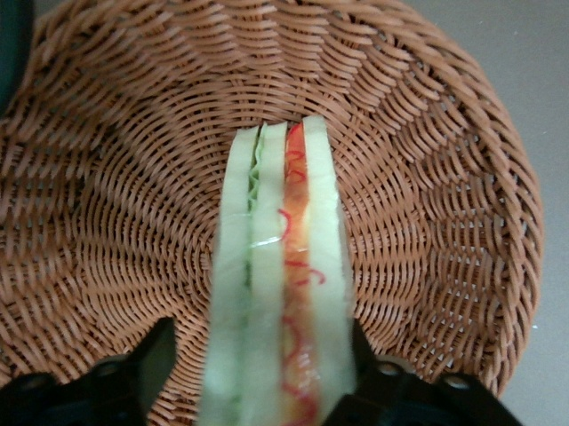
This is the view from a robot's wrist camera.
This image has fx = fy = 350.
**Question:** how far away is point (189, 287) from the camera in this shot
Answer in a sentence.
**Answer:** The camera sees point (189, 287) at a depth of 21.2cm.

**Question:** how far away is point (484, 330) from the camera in this shot
Answer in a sentence.
**Answer:** The camera sees point (484, 330) at a depth of 17.7cm.

**Question:** how far away is point (224, 329) from the camera in this shot
Answer in a sentence.
**Answer:** The camera sees point (224, 329) at a depth of 12.1cm.

**Question:** how far away is point (411, 133) from the camera in this shot
Answer in a sentence.
**Answer:** The camera sees point (411, 133) at a depth of 17.9cm.

**Question:** how far away is point (256, 136) from the camera in this shot
Answer in a sentence.
**Answer:** The camera sees point (256, 136) at a depth of 17.4cm.

**Question:** how far away is point (306, 399) from the camera in this shot
Answer in a sentence.
**Answer:** The camera sees point (306, 399) at a depth of 10.7cm.

